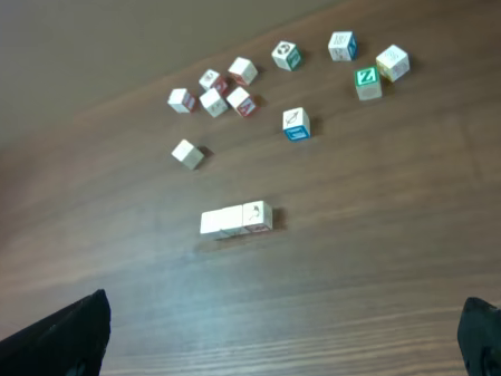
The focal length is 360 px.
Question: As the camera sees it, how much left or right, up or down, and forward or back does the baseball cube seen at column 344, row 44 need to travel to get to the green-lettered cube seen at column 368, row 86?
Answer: right 25 mm, down 74 mm and back 45 mm

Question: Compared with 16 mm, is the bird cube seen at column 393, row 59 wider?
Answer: yes

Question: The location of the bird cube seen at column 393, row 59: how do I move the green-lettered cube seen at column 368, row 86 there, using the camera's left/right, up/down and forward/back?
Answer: right 32 mm, up 35 mm and back 3 mm

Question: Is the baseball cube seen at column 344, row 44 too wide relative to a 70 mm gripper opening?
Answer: no

